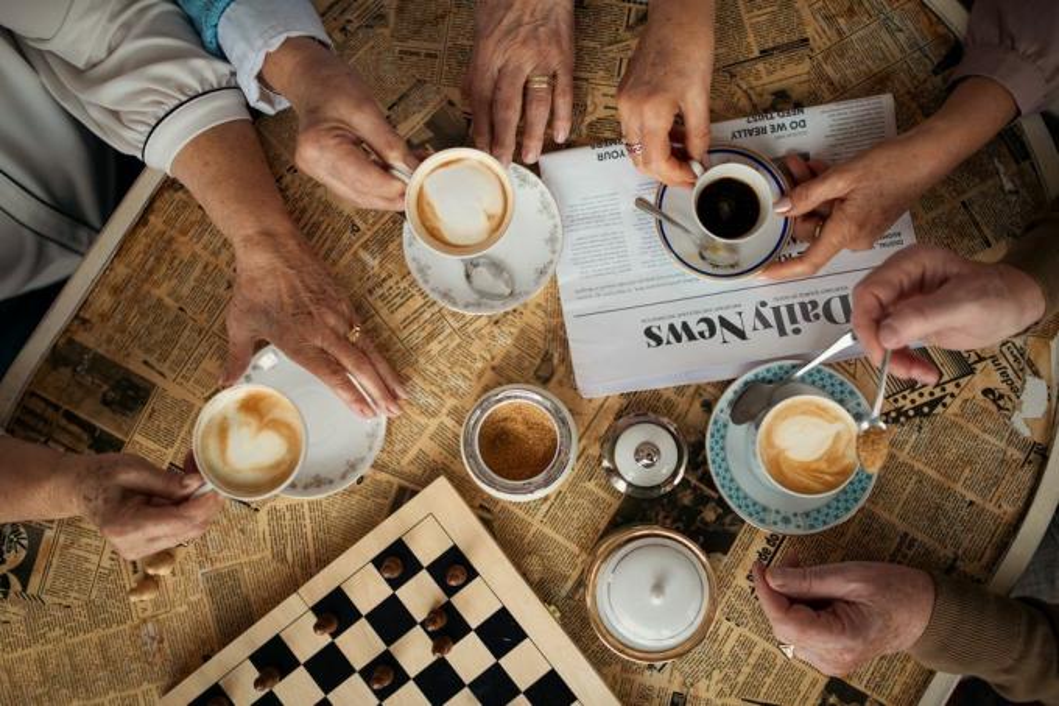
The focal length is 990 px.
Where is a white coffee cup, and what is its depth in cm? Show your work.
Location: (458, 201)
Endpoints: (391, 169), (510, 225)
Size in pixels = √((510 - 391)² + (225 - 169)²) = 132 px
Actual size ≈ 10.9 cm
Distance = focal length × actual size / size in pixels = 990 × 10.9 / 132 = 81.8 cm
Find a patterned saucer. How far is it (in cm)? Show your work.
Location: (743, 457)
Endpoints: (756, 368), (799, 533)
Size in pixels = √((799 - 756)² + (533 - 368)²) = 171 px
Actual size ≈ 14.5 cm
Distance = focal length × actual size / size in pixels = 990 × 14.5 / 171 = 83.9 cm
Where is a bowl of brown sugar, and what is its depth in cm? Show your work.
Location: (519, 443)
Endpoints: (500, 497), (539, 388)
Size in pixels = √((539 - 500)² + (497 - 388)²) = 116 px
Actual size ≈ 10.1 cm
Distance = focal length × actual size / size in pixels = 990 × 10.1 / 116 = 86.2 cm
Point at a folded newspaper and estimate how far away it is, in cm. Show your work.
Location: (678, 304)
Endpoints: (566, 323), (896, 130)
Size in pixels = √((896 - 566)² + (323 - 130)²) = 382 px
Actual size ≈ 34.0 cm
Distance = focal length × actual size / size in pixels = 990 × 34.0 / 382 = 88.1 cm
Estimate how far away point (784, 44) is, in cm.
89.1
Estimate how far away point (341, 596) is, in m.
0.854
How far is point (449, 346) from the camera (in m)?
0.882
